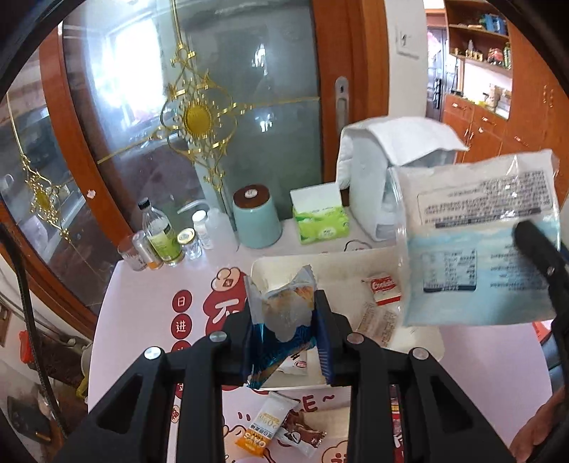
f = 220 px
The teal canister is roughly 99mm across.
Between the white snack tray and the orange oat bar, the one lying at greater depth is the white snack tray.
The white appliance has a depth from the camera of 410mm.
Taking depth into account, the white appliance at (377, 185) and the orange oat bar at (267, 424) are 479mm apart.
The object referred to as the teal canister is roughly 155mm long.
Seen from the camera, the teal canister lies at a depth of 480mm.
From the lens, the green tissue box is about 509mm away.
